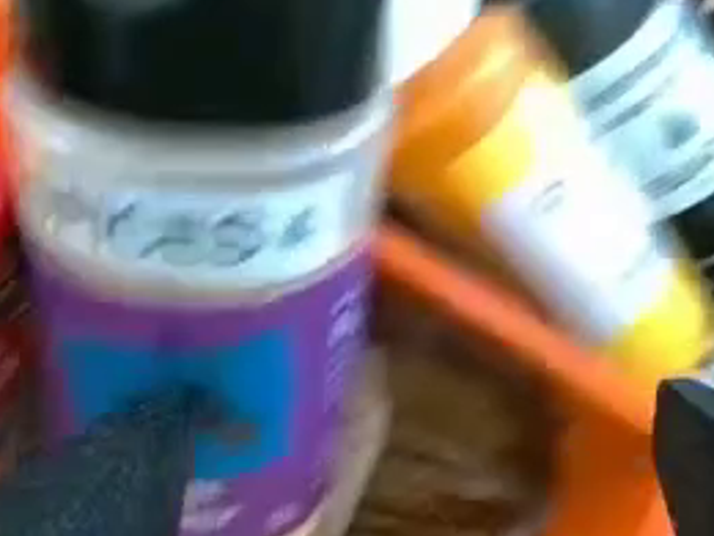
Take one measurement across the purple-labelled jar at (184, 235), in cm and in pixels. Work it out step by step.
Real size ~ 3.8 cm
Edge pixels: (23, 235), (369, 235)
Size in the image = 369 - 23 = 346 px
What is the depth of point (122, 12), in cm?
7.9
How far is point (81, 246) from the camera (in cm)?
9.2
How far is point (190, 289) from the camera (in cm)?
9.2
